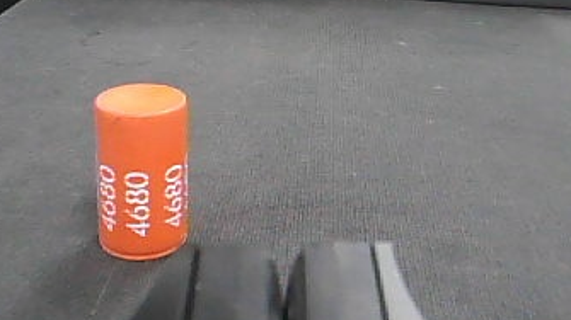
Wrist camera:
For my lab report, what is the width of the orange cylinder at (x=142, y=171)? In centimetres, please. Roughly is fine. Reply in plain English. Somewhere near 4cm.
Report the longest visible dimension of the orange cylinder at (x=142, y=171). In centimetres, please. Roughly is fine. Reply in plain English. Approximately 9cm.
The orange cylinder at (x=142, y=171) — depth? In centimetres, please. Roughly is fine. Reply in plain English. It's about 40cm away.
